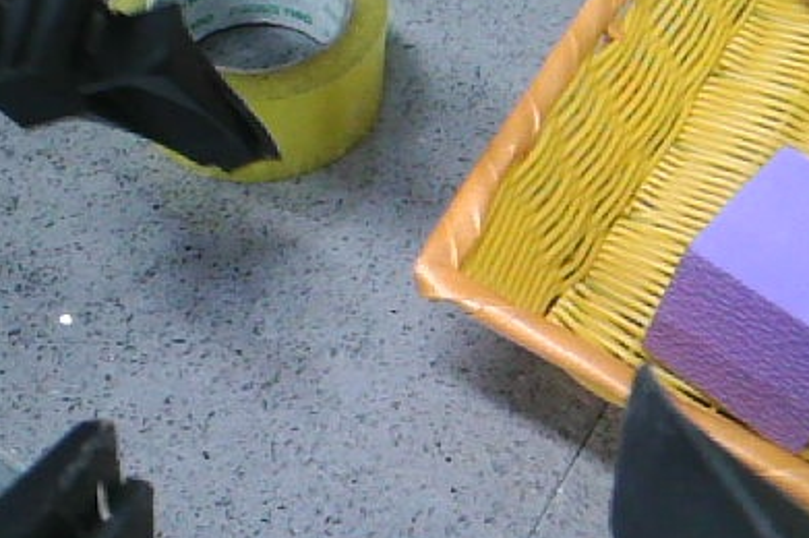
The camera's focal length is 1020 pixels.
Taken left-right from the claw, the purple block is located twelve centimetres to the right.
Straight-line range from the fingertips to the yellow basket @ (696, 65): thirty-six centimetres.
